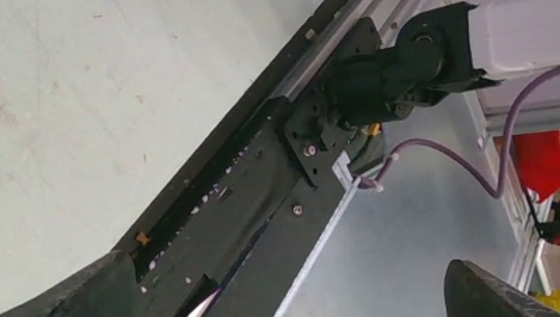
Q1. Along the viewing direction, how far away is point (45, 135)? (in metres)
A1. 0.359 meters.

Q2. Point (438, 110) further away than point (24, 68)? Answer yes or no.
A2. Yes.

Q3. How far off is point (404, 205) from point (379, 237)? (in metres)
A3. 0.067 meters.

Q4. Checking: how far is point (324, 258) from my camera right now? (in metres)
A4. 0.553 meters.

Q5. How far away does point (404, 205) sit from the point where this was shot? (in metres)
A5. 0.677 meters.

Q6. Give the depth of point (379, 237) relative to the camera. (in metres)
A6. 0.629 meters.

